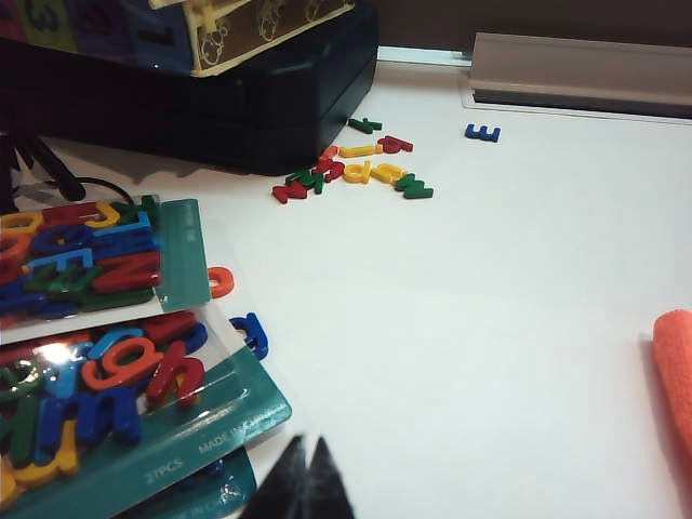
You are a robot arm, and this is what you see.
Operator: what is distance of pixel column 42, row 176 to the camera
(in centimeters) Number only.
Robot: 39.5
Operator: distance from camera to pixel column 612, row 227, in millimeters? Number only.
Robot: 374
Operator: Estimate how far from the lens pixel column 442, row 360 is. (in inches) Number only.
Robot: 10.5
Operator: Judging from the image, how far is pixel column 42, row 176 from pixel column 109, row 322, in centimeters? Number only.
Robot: 22.9
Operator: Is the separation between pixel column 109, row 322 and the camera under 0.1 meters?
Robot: No
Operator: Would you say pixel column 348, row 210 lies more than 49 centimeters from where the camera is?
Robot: No
